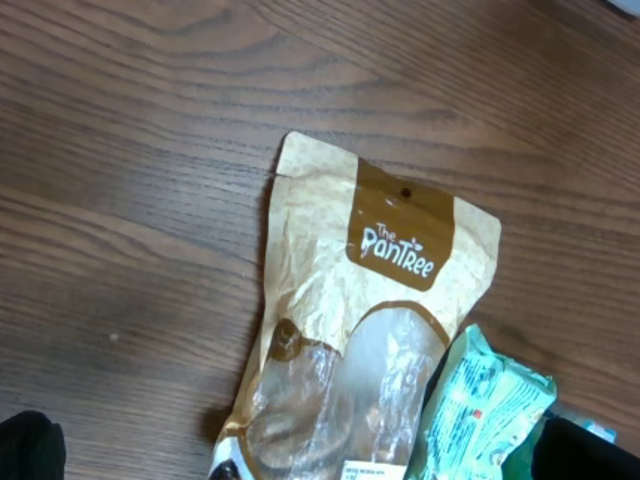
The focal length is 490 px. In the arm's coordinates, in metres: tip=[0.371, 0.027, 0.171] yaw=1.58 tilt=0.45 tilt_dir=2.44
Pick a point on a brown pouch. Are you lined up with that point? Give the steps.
Brown pouch: pixel (381, 245)
Spot straight below the gripper: (190, 292)
Offset right in the picture ≈ 0.098 m
Offset up in the picture ≈ 0.027 m
Picture right, in the arm's axes = (cos(yaw), sin(yaw)) = (cos(1.58), sin(1.58)) = (-0.009, 1.000)
Picture up, in the arm's axes = (-sin(yaw), cos(yaw)) = (-1.000, -0.009)
Move = offset right × picture right + offset up × picture up = 0.098 × (-0.009, 1.000) + 0.027 × (-1.000, -0.009) = (-0.028, 0.098) m
Target = tip + move = (0.371, 0.027) + (-0.028, 0.098) = (0.343, 0.125) m
Length of the move = √((-0.028)² + 0.098²) = 0.102 m
Lined up (within 0.02 m)? 0.102 ≥ 0.02, so no
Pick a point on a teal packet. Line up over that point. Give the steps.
Teal packet: pixel (490, 401)
Spot straight below the gripper: (190, 292)
Offset right in the picture ≈ 0.175 m
Offset up in the picture ≈ -0.071 m
Picture right, in the arm's axes = (cos(yaw), sin(yaw)) = (cos(1.58), sin(1.58)) = (-0.009, 1.000)
Picture up, in the arm's axes = (-sin(yaw), cos(yaw)) = (-1.000, -0.009)
Move = offset right × picture right + offset up × picture up = 0.175 × (-0.009, 1.000) + (-0.071) × (-1.000, -0.009) = (0.069, 0.176) m
Target = tip + move = (0.371, 0.027) + (0.069, 0.176) = (0.440, 0.203) m
Length of the move = √(0.069² + 0.176²) = 0.189 m
Already lined up (within 0.02 m)? 0.189 ≥ 0.02, so no
